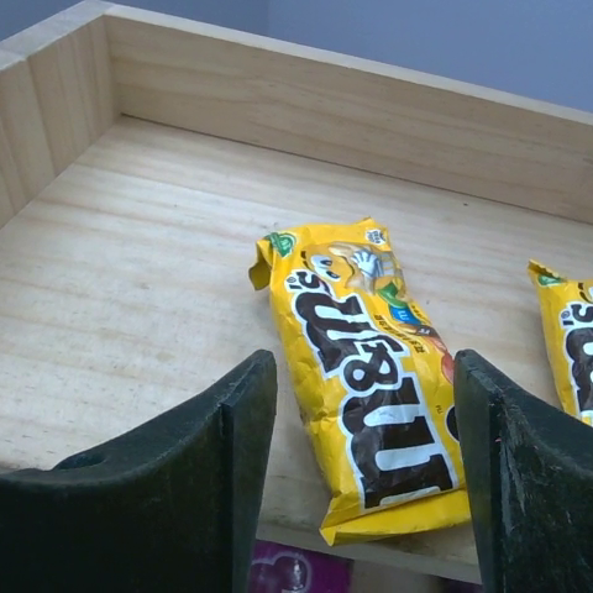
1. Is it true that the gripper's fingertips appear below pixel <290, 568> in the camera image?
No.
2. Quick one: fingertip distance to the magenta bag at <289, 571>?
Around 17.4 centimetres to the magenta bag at <289, 571>.
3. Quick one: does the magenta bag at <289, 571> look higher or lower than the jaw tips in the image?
The magenta bag at <289, 571> is lower in the image.
